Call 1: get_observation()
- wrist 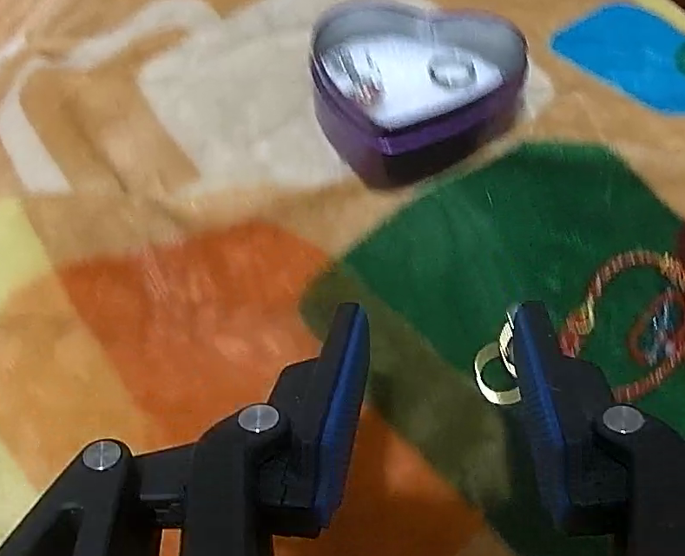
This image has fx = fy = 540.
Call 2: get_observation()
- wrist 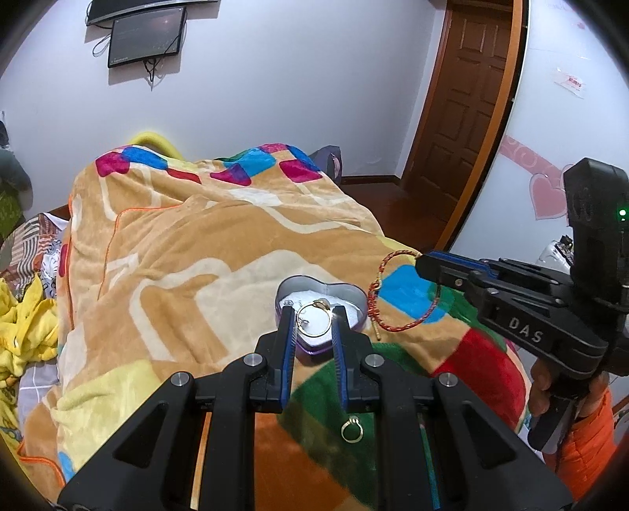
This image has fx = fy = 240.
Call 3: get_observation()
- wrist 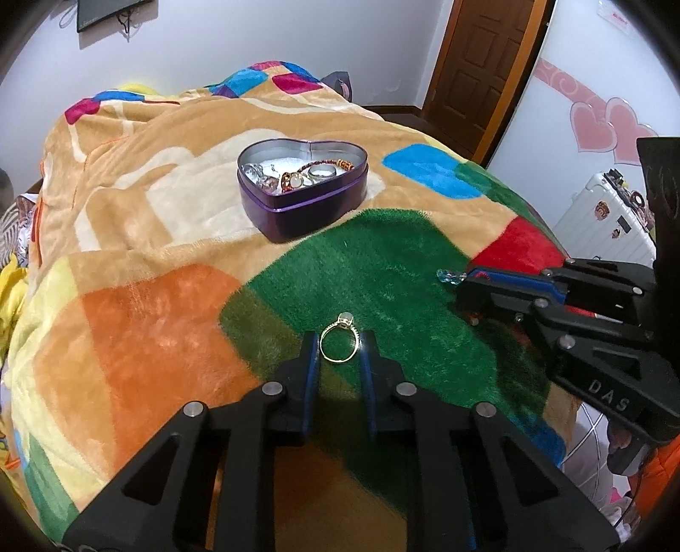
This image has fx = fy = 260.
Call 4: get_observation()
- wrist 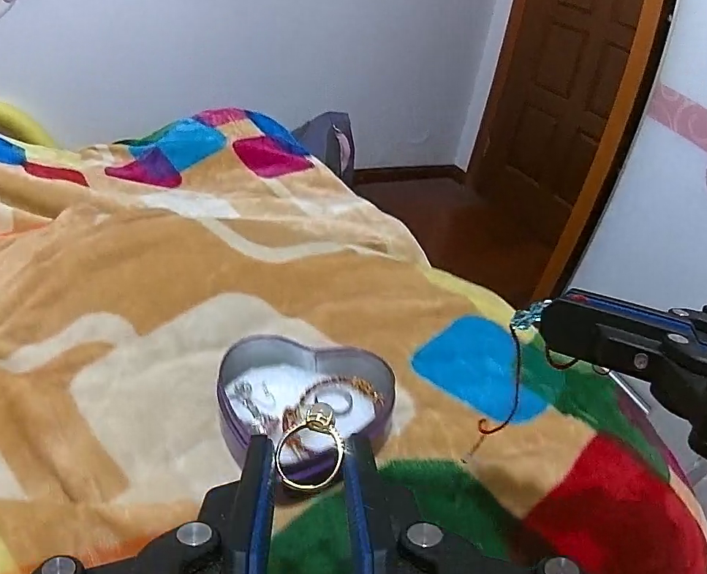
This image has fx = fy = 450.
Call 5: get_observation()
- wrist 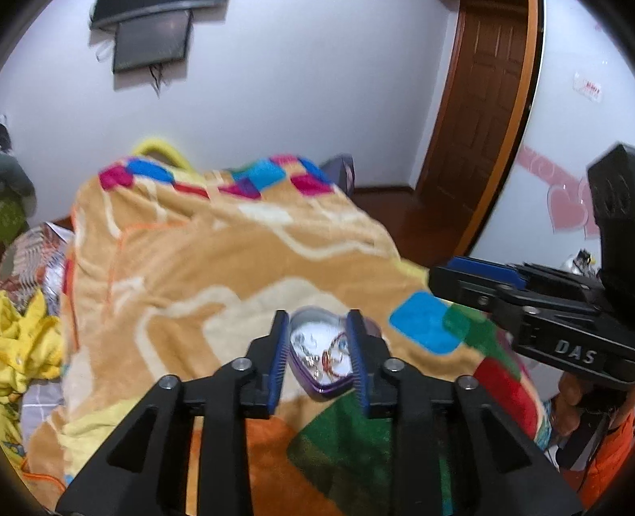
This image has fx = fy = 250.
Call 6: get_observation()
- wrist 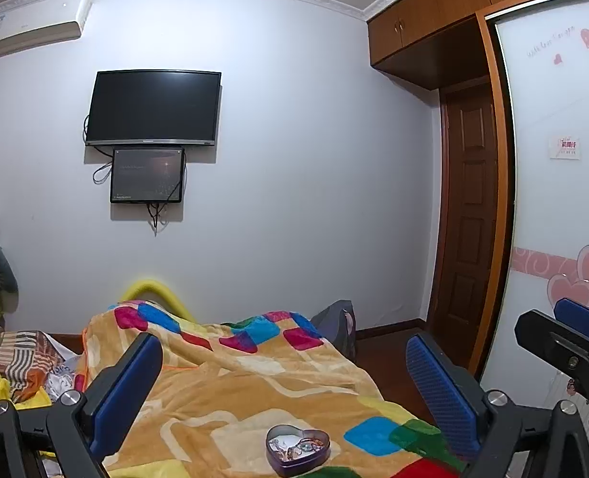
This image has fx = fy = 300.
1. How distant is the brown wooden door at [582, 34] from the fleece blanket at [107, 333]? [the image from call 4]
Around 198.6 centimeters, point to point.
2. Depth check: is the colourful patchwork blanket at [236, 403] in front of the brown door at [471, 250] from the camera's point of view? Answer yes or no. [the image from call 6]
Yes
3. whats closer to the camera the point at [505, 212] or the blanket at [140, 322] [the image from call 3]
The blanket at [140, 322] is nearer.
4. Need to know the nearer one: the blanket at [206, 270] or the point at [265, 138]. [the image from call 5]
The blanket at [206, 270] is closer to the camera.
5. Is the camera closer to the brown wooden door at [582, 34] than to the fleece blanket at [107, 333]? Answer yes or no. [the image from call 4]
No
